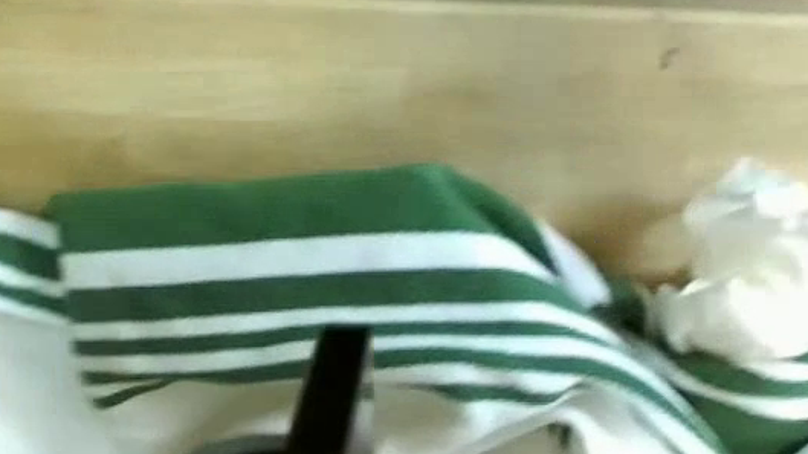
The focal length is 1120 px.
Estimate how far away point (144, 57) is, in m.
0.392
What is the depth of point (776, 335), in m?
0.375
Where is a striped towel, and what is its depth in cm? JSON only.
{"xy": [326, 295], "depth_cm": 36.6}
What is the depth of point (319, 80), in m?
0.391
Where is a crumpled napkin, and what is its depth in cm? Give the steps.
Pixel: (758, 266)
Opposite edges: (723, 358), (797, 178)
Apparent size = sqrt((797 - 723)^2 + (358 - 178)^2) = 195 px
Actual size ≈ 6.7 cm
Distance = focal length * actual size / apparent size = 1120 * 6.7 / 195 = 38.5 cm
